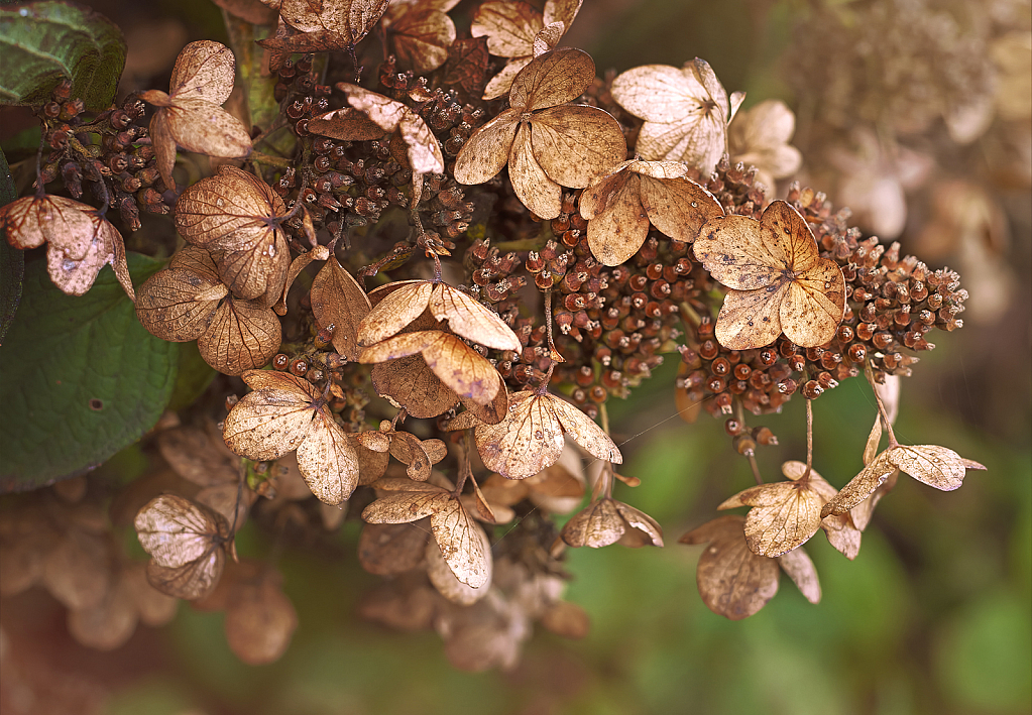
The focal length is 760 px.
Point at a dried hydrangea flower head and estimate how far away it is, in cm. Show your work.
Location: (545, 134)
Endpoints: (473, 184), (592, 62)
Apparent size = √((592 - 473)² + (184 - 62)²) = 170 px
True size ≈ 3.0 cm
Distance from the camera = focal length × true size / apparent size = 760 × 3.0 / 170 = 13.4 cm
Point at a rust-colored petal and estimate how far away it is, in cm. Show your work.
Location: (340, 307)
Endpoints: (328, 259), (352, 359)
Apparent size = √((352 - 328)² + (359 - 259)²) = 103 px
True size ≈ 1.8 cm
Distance from the camera = focal length × true size / apparent size = 760 × 1.8 / 103 = 13.3 cm
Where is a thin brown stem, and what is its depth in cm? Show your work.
Location: (808, 441)
Endpoints: (807, 479), (810, 399)
Apparent size = √((810 - 807)² + (479 - 399)²) = 80 px
True size ≈ 1.5 cm
Distance from the camera = focal length × true size / apparent size = 760 × 1.5 / 80 = 14.2 cm
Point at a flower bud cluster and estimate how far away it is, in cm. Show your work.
Location: (102, 160)
Endpoints: (46, 102), (166, 213)
Apparent size = √((166 - 46)² + (213 - 102)²) = 163 px
True size ≈ 2.9 cm
Distance from the camera = focal length × true size / apparent size = 760 × 2.9 / 163 = 13.5 cm
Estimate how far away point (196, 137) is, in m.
0.123
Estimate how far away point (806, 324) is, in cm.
13.2
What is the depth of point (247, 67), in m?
0.158
